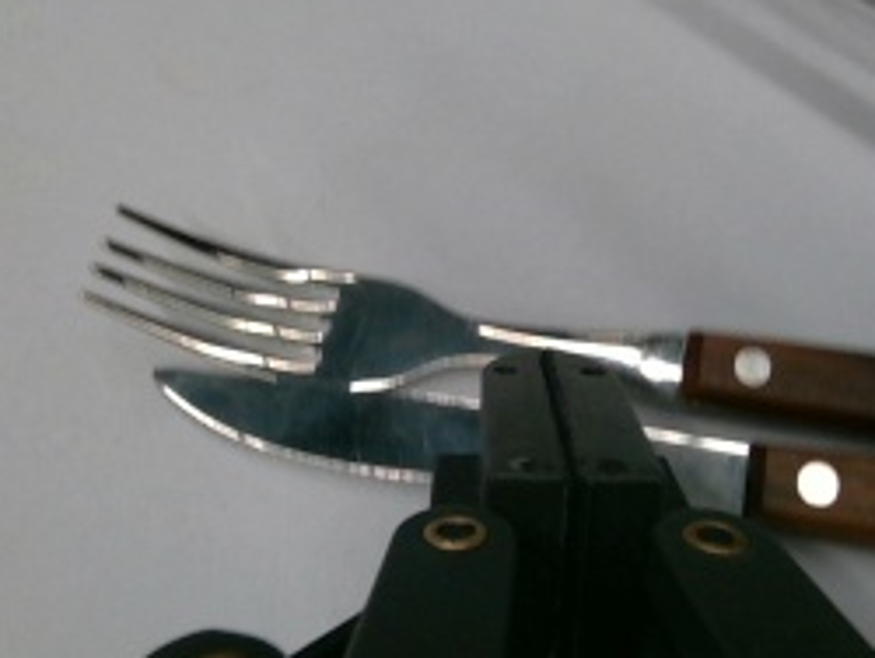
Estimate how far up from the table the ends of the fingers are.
I'd estimate 2.2cm.
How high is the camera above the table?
The camera is at 12.7cm.
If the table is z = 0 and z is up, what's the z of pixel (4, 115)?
It's 0.0cm up.
